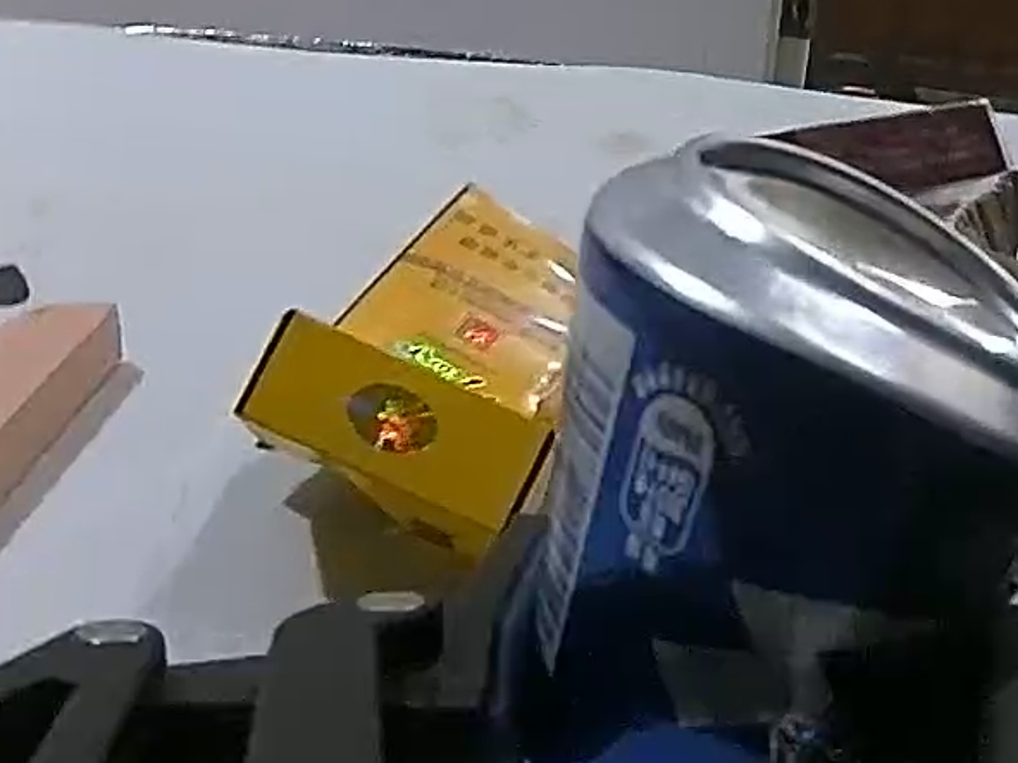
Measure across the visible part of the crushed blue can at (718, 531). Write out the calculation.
Actual size ~ 4.0 cm
Endpoints: (549, 499), (1015, 589)
Size in the image = sqrt((1015 - 549)**2 + (589 - 499)**2) = 475 px
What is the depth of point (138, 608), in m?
0.22
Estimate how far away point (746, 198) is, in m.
0.11
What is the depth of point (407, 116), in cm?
48.4
